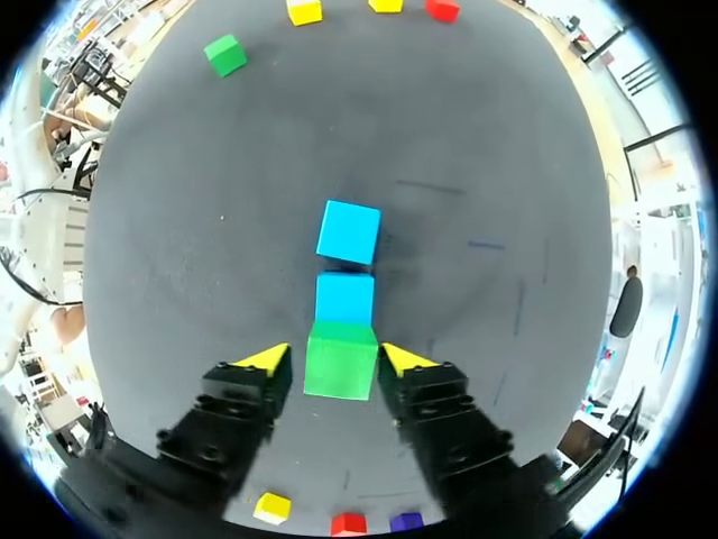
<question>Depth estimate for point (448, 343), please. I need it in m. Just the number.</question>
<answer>0.156</answer>
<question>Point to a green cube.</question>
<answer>(339, 359)</answer>
